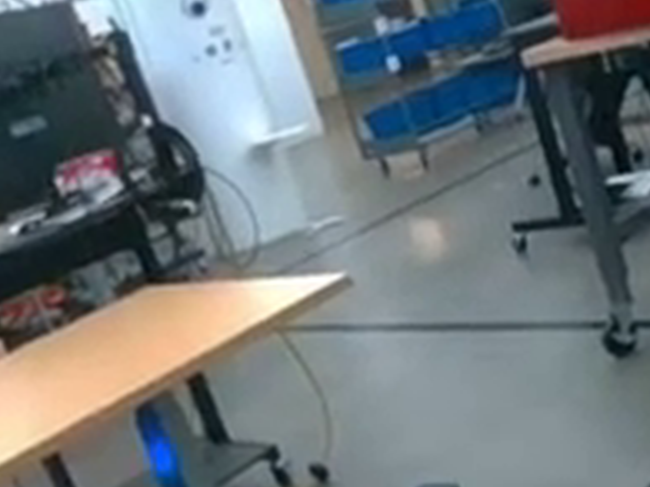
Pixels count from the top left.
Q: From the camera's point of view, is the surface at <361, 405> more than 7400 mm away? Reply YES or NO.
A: NO
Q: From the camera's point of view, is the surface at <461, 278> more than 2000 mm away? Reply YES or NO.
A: YES
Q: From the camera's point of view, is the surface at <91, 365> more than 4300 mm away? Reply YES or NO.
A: NO
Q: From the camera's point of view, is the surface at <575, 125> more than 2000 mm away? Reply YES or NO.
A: YES
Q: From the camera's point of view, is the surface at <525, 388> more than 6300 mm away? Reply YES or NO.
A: NO
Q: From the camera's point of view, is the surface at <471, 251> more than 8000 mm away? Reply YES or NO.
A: NO
